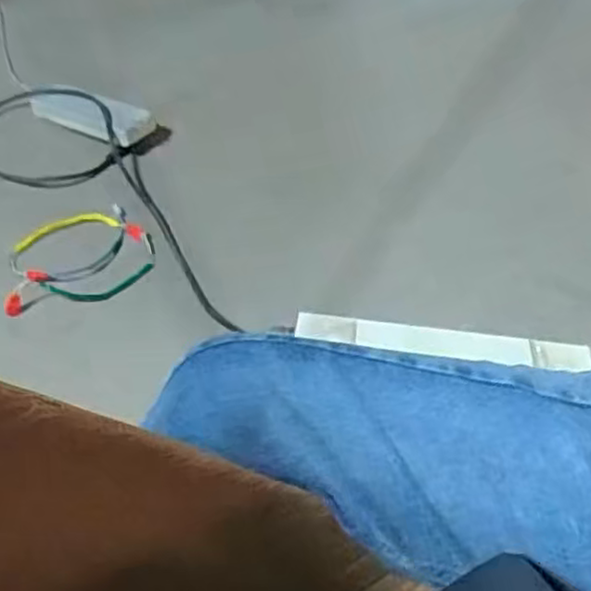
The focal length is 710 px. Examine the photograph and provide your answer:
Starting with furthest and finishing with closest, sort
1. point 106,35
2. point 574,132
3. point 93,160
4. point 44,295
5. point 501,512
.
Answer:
point 574,132 > point 106,35 > point 93,160 > point 44,295 > point 501,512

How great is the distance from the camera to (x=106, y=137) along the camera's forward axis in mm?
1051

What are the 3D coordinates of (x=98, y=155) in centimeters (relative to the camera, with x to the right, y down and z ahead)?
(-29.4, -20.9, 105.5)

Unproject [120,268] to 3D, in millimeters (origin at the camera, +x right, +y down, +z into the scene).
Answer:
(-229, -35, 921)

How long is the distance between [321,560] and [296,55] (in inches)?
45.06

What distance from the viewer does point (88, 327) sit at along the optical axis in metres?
0.894

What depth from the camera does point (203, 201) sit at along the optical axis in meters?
1.309

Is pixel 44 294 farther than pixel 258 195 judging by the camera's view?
No

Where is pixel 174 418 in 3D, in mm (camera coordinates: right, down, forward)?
(-65, 67, 382)

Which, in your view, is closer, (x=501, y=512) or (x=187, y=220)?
(x=501, y=512)

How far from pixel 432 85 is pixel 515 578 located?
1.336m

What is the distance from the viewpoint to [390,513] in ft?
1.158

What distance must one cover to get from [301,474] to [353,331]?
14.87 inches

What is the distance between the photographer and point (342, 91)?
1.462 metres

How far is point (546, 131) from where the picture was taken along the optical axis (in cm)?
177.9

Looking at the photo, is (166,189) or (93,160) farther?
(166,189)

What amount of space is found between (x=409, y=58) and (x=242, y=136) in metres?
0.390

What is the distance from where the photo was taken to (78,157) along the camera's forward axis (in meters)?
1.063

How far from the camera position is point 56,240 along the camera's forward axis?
933mm

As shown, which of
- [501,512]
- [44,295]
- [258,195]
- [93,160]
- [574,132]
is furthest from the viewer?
[574,132]

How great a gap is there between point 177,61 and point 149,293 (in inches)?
22.84

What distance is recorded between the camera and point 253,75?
54.84 inches

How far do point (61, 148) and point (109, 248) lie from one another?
237mm
